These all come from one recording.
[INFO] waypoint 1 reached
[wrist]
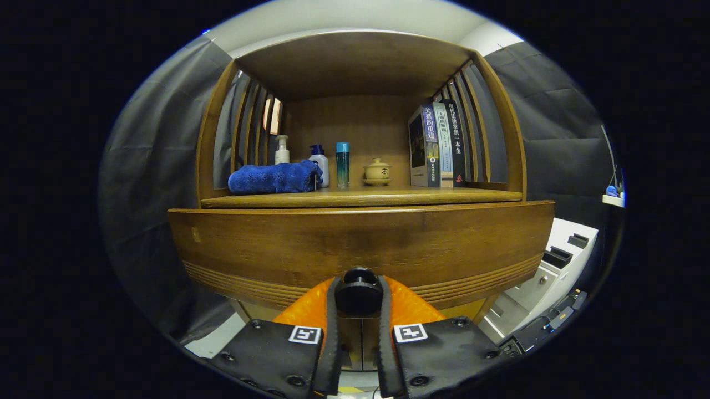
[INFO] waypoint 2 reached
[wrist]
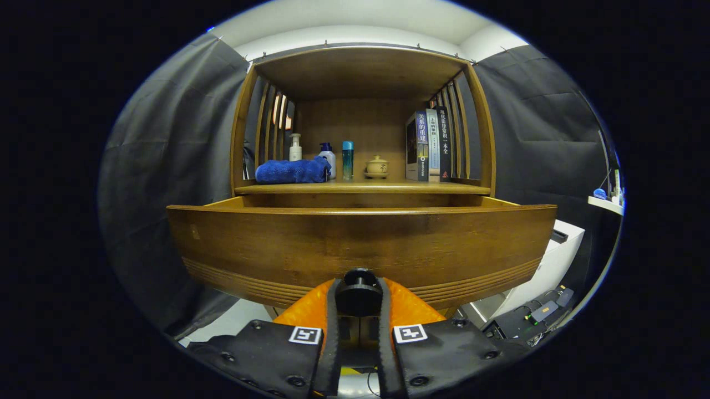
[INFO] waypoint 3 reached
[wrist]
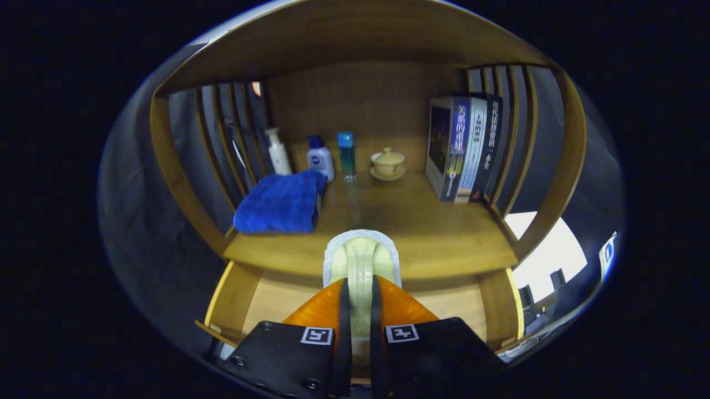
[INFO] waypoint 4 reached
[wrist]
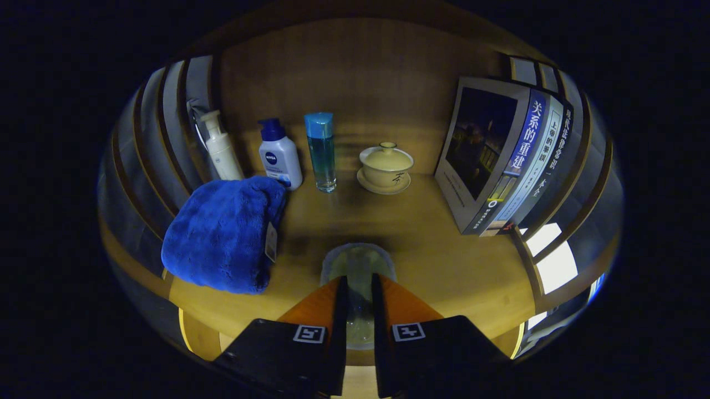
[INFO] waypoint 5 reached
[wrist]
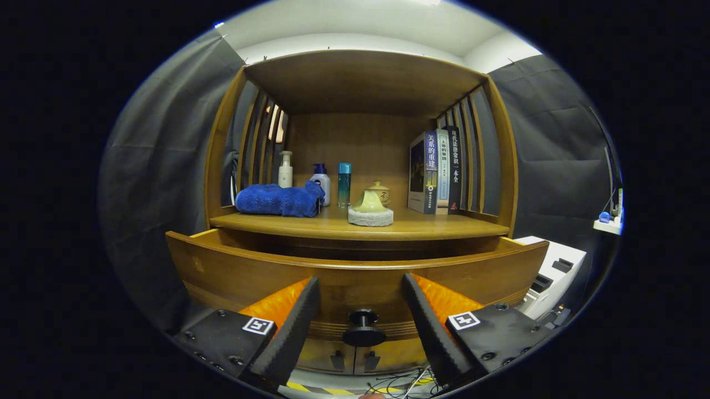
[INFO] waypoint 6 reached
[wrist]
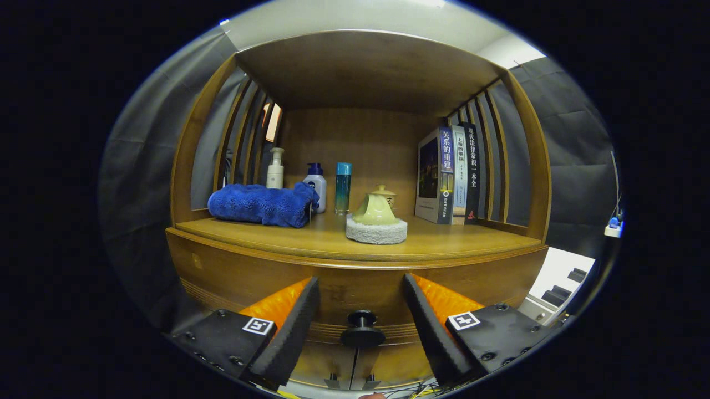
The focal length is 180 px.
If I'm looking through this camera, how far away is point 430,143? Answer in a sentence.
The distance between the lens and point 430,143 is 39.2 centimetres.

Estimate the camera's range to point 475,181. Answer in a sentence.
From the viewpoint of this photo, point 475,181 is 33.1 centimetres away.

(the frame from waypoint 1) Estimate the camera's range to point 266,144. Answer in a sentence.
The camera is separated from point 266,144 by 48.9 centimetres.

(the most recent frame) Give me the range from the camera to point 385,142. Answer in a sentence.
Measured from the camera, point 385,142 is 51.3 centimetres away.

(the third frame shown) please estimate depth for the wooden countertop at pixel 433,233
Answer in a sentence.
Seen from the camera, the wooden countertop at pixel 433,233 lies at a depth of 28.3 centimetres.

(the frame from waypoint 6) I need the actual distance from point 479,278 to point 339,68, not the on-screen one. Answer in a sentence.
The vector from point 479,278 to point 339,68 has a length of 54.6 centimetres.

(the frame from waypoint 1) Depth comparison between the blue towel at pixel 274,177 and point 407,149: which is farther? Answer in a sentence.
Looking at the blue towel at pixel 274,177 and point 407,149, the one further back is point 407,149.

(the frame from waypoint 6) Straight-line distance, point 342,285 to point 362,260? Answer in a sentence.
Between point 342,285 and point 362,260, the distance is 3.3 centimetres.

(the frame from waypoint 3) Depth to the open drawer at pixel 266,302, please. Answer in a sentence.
Seen from the camera, the open drawer at pixel 266,302 lies at a depth of 28.1 centimetres.

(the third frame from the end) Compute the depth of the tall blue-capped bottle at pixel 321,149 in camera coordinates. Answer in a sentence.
Seen from the camera, the tall blue-capped bottle at pixel 321,149 lies at a depth of 22.9 centimetres.

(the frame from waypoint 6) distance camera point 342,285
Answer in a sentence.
The range from the camera to point 342,285 is 14.3 centimetres.

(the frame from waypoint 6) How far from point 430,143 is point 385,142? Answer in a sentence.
In the real scene, point 385,142 and point 430,143 are separated by 16.0 centimetres, point to point.

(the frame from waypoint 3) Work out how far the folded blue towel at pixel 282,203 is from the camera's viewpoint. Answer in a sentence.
The camera is separated from the folded blue towel at pixel 282,203 by 31.2 centimetres.

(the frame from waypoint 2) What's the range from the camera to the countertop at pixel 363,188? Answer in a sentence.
The countertop at pixel 363,188 is at a depth of 33.2 centimetres.

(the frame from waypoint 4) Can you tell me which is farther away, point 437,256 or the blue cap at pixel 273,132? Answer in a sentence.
Seen from the camera, of point 437,256 and the blue cap at pixel 273,132 the further one is the blue cap at pixel 273,132.

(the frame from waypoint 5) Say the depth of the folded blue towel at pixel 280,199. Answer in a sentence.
The estimated depth of the folded blue towel at pixel 280,199 from the camera is 32.4 centimetres.

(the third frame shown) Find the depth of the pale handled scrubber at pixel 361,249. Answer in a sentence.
The z-distance from the camera to the pale handled scrubber at pixel 361,249 is 14.9 centimetres.

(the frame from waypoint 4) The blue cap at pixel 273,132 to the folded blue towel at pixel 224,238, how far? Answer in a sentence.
The straight-line distance between the blue cap at pixel 273,132 and the folded blue towel at pixel 224,238 is 18.1 centimetres.

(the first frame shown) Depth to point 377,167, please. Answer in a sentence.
The distance from the camera to point 377,167 is 49.2 centimetres.

